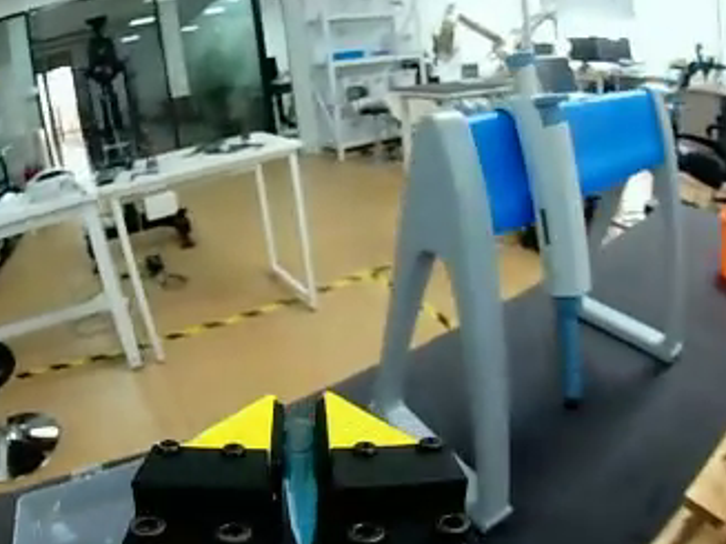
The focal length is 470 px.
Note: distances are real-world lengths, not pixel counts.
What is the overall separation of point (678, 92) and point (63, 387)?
10.995 feet

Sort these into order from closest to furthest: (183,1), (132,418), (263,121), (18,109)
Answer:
1. (132,418)
2. (18,109)
3. (183,1)
4. (263,121)

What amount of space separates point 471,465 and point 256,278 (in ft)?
7.068

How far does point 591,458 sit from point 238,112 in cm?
590.8

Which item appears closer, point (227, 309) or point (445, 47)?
point (227, 309)

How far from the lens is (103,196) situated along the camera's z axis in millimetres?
1407

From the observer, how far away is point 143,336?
1.957 meters

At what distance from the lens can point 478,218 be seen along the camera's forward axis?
247mm

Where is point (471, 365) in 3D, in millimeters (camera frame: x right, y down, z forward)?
(65, 55, 271)

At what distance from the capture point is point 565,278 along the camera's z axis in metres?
0.268

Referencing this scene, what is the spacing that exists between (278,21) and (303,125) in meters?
1.616

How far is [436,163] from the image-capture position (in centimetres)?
24.9

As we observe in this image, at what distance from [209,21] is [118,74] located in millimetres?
3102

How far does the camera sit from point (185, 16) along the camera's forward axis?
15.709 feet

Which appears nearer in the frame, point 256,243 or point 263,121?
point 256,243

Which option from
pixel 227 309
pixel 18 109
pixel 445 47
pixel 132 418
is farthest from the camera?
pixel 18 109

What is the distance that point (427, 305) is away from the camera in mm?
2051

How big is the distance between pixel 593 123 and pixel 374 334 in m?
1.629

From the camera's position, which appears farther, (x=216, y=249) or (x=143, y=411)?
(x=216, y=249)

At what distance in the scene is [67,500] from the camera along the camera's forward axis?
0.947 ft

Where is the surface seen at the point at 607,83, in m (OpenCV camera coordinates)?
(2.869, -2.034, 4.570)

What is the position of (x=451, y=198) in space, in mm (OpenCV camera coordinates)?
(48, -38, 246)

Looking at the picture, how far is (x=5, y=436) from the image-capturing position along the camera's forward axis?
1.229 m
